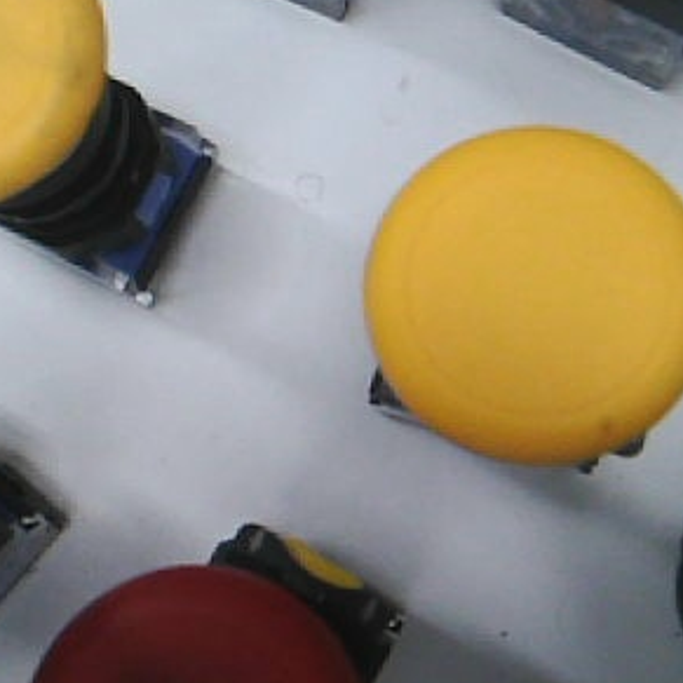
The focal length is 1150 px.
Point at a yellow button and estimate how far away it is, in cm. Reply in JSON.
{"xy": [538, 296], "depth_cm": 12.6}
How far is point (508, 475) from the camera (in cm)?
19.6
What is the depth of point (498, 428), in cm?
12.5
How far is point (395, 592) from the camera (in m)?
0.194
